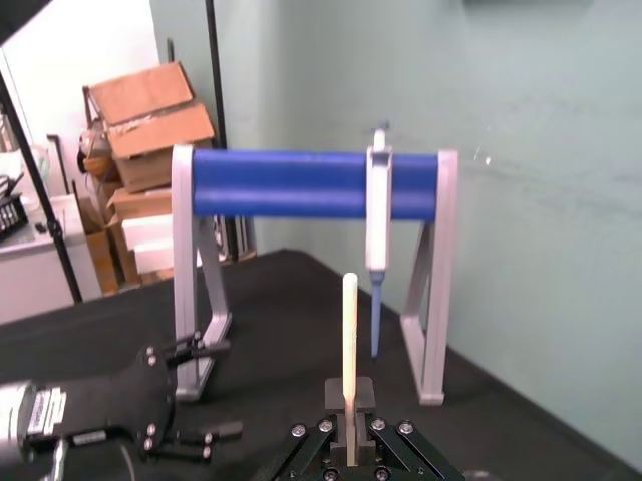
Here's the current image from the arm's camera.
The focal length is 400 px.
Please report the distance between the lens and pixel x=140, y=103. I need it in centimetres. roughly 153.5 cm
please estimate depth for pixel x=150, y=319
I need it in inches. roughly 23.6 in
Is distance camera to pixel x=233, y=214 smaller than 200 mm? nope
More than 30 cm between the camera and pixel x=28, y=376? yep
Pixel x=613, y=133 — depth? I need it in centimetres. roughly 56.2 cm
